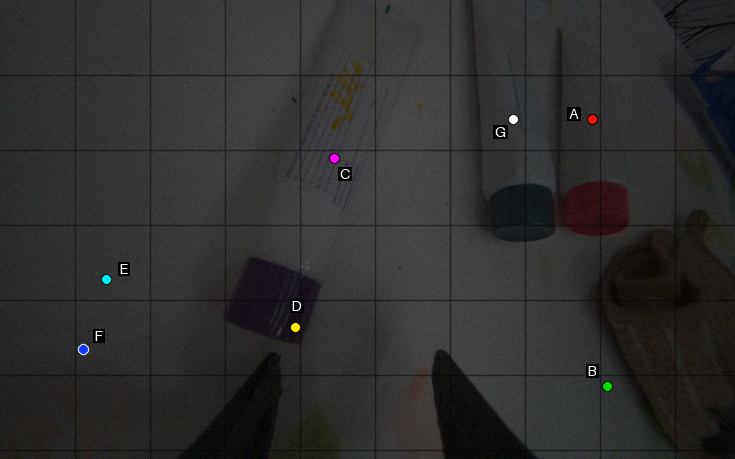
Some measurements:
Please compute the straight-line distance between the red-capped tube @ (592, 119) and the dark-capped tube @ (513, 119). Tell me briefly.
Best guess: 2.9 inches.
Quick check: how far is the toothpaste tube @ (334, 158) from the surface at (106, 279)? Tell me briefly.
~3.4 inches
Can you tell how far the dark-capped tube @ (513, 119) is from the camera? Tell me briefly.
Maybe 5.3 inches.
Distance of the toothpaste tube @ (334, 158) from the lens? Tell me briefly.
Somewhere near 4.0 inches.
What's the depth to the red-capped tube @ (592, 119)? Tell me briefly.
I'd say 6.4 inches.
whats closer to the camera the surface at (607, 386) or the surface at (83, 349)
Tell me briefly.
It's the surface at (83, 349).
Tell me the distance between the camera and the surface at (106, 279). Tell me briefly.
It's 3.4 inches away.
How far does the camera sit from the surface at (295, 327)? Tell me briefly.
The camera is 3.4 inches from the surface at (295, 327).
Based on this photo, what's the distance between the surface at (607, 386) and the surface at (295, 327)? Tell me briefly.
Roughly 7.4 inches in a straight line.
